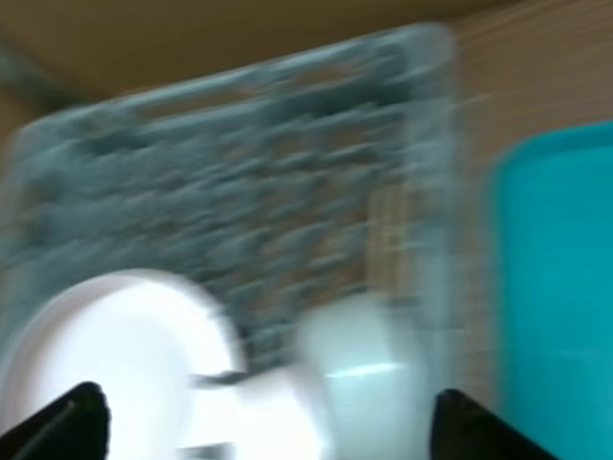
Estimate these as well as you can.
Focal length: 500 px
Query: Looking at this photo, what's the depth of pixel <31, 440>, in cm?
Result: Maybe 7 cm.
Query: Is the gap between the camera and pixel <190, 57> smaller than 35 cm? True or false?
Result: false
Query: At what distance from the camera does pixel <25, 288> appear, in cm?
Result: The depth is 56 cm.
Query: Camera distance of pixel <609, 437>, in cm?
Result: The depth is 31 cm.
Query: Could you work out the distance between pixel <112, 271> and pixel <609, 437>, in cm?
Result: Just about 48 cm.
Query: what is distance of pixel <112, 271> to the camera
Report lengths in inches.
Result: Roughly 22 in.
